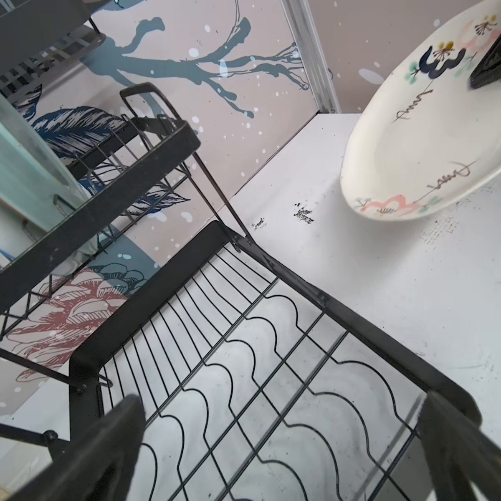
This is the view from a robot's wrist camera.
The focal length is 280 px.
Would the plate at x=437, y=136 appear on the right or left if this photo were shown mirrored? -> left
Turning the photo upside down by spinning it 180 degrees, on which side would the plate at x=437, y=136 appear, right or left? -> left
